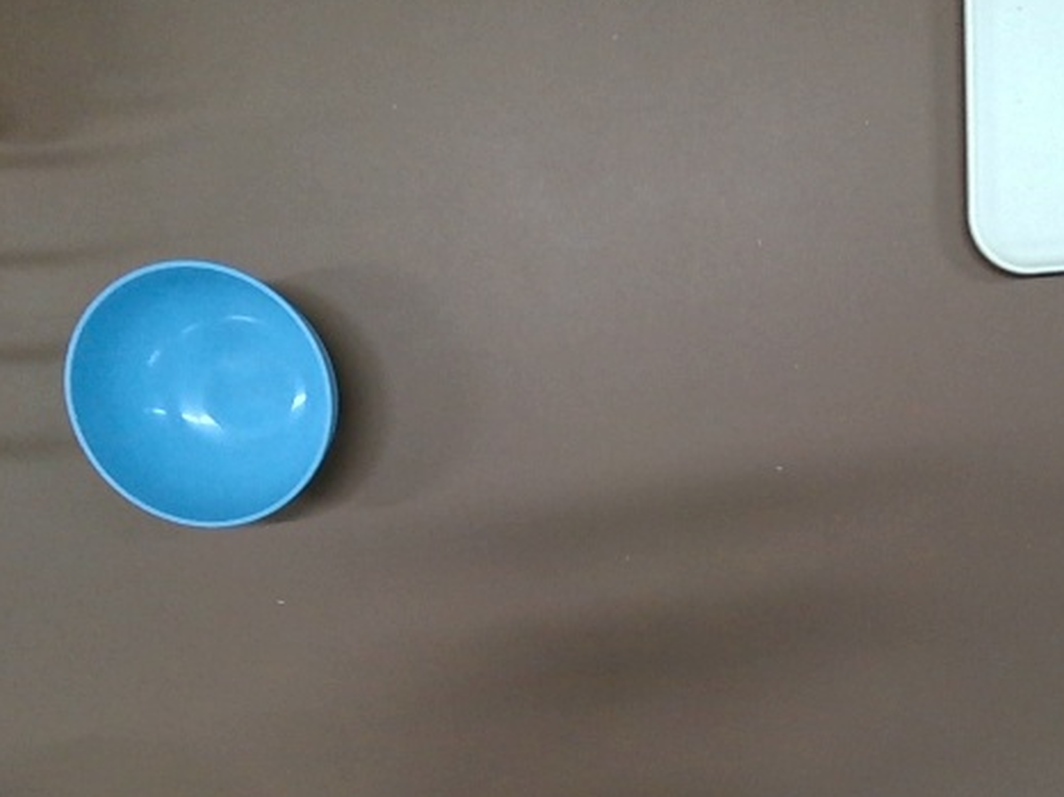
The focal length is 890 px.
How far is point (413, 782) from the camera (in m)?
0.539
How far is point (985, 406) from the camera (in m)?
0.499
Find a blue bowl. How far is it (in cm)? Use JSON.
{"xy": [199, 381], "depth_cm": 47.9}
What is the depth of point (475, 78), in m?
0.463
